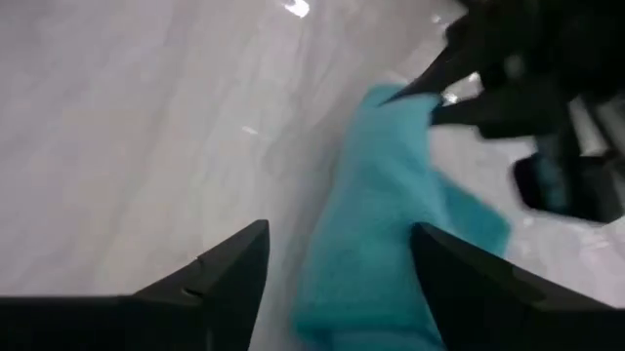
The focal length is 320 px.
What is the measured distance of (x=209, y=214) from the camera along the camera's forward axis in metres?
0.14

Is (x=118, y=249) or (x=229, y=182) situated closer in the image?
(x=118, y=249)

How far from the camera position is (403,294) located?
9.4 cm

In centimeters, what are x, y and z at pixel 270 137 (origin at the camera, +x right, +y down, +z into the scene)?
(-2.5, -2.2, 18.0)

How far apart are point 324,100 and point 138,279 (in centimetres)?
15.5

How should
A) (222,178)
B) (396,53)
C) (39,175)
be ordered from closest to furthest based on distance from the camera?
1. (39,175)
2. (222,178)
3. (396,53)

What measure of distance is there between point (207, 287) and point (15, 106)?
127 mm

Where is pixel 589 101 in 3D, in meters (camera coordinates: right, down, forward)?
(0.142, -0.039, 0.161)

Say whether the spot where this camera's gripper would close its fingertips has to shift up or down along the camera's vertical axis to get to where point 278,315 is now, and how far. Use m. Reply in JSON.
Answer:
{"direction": "down", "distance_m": 0.041}

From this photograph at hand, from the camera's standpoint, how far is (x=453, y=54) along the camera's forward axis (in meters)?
0.17

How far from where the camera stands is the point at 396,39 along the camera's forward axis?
1.058 feet

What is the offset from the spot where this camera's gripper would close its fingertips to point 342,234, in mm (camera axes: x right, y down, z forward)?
(-1, 2, 1)

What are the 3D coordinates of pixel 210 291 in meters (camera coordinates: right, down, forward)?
(-0.020, 0.022, 0.059)

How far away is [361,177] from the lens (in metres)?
0.13

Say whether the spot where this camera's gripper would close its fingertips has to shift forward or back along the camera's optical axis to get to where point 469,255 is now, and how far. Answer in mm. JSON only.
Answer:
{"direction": "back", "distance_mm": 32}

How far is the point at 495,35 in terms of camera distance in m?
0.16

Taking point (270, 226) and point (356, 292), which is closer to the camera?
point (356, 292)

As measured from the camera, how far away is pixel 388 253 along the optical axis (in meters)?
0.10

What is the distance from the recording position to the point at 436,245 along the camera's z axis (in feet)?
0.29

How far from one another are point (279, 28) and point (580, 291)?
0.32 m

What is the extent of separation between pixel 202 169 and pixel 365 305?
0.10m

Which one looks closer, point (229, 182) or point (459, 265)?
point (459, 265)

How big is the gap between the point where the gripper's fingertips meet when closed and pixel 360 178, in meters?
0.03

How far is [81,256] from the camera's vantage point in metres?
0.11

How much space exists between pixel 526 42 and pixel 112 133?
0.20 metres

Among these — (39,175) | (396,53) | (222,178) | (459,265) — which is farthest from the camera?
(396,53)

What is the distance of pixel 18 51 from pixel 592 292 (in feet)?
1.38
